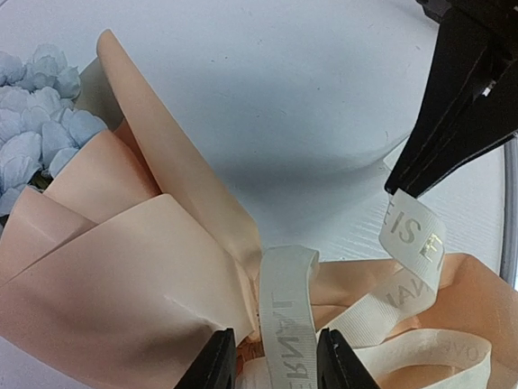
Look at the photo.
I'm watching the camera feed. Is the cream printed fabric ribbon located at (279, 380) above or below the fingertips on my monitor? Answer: below
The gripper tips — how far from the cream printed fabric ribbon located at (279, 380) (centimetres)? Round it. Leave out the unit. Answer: 2
